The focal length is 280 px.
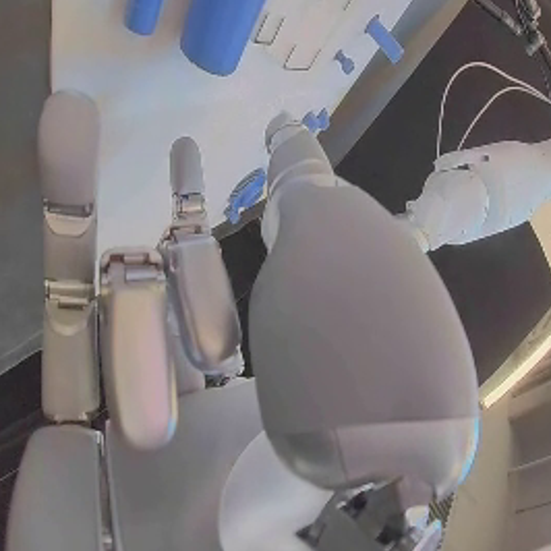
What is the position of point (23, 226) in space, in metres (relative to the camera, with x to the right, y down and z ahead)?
(-0.165, -0.019, 0.135)

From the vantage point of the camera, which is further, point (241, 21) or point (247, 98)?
point (247, 98)

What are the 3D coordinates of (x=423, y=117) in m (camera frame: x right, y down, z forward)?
(0.457, -0.363, 0.718)

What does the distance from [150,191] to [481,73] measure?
86.2 centimetres

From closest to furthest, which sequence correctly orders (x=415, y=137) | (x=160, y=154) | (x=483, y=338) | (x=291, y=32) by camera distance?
(x=291, y=32) → (x=160, y=154) → (x=415, y=137) → (x=483, y=338)

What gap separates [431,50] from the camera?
1.962 feet

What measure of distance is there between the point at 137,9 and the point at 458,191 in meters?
0.41

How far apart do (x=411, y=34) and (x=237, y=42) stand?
434mm

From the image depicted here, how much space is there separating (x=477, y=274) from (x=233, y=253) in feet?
3.10

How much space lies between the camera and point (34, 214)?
13.5 centimetres

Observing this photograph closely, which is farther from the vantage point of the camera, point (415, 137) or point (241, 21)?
point (415, 137)

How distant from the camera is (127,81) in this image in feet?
0.37

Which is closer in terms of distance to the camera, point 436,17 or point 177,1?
point 177,1

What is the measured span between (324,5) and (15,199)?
0.22 metres

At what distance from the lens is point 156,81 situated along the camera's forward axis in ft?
0.42

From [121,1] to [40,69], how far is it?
4.4 cm

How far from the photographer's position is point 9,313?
7.29 inches

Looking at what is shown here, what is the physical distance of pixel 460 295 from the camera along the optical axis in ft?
3.20

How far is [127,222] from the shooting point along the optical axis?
0.22 metres

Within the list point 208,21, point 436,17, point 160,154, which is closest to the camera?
point 208,21

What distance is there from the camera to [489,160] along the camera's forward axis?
0.33m

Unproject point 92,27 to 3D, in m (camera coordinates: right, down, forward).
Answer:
(-0.075, -0.079, 0.078)

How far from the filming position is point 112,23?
8.3 centimetres
